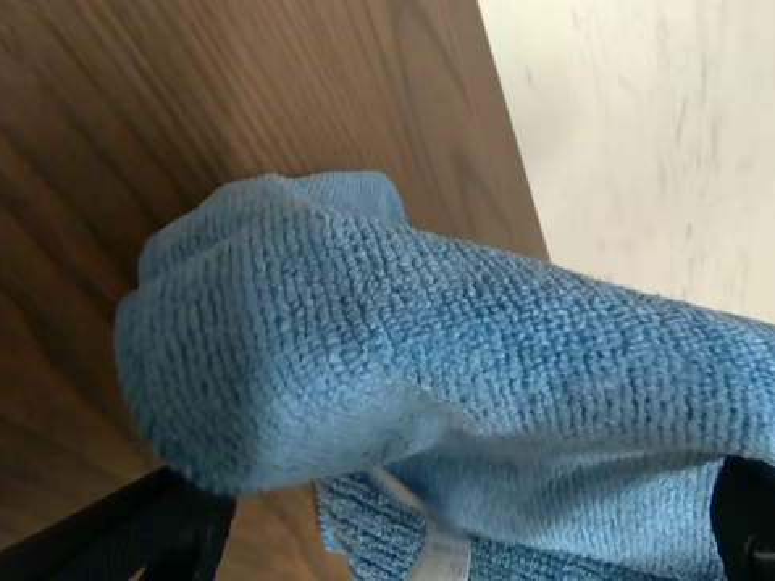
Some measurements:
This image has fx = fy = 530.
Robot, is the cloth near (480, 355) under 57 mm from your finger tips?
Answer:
yes
